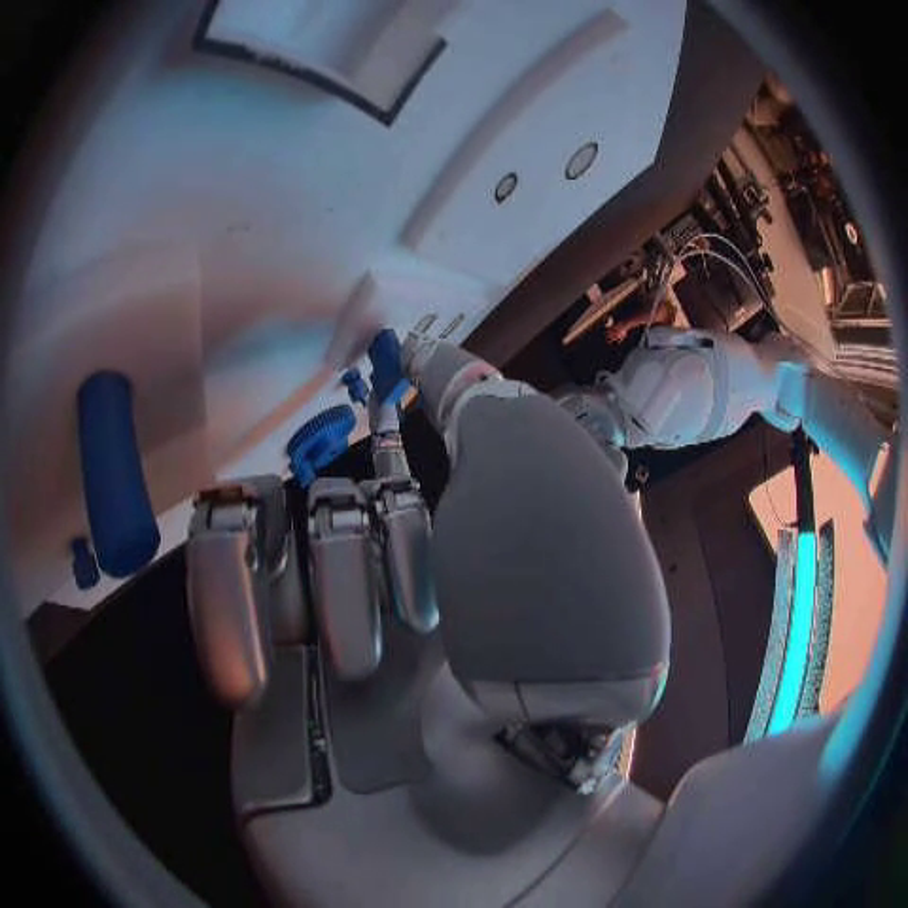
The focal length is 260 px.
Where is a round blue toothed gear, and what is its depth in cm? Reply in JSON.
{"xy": [322, 439], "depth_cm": 18.7}
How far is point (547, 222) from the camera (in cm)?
12.9
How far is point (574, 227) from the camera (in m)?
0.160
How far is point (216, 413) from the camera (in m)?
0.086
